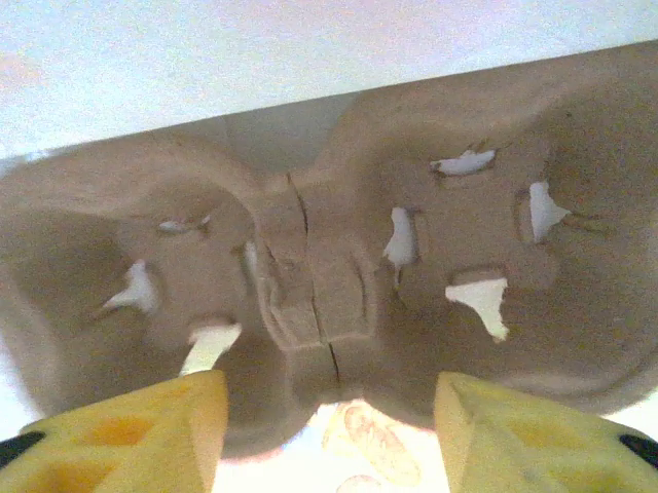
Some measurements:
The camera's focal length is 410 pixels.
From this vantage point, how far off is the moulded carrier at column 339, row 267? Maybe 11.5 cm.
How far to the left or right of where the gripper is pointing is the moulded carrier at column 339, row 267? 0.2 cm to the right, approximately.
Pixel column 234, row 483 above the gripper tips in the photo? No.
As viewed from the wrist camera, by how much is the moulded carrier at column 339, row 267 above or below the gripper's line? 1.5 cm up relative to the gripper axis.
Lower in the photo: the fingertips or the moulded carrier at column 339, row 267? In the photo, the fingertips appear lower than the moulded carrier at column 339, row 267.
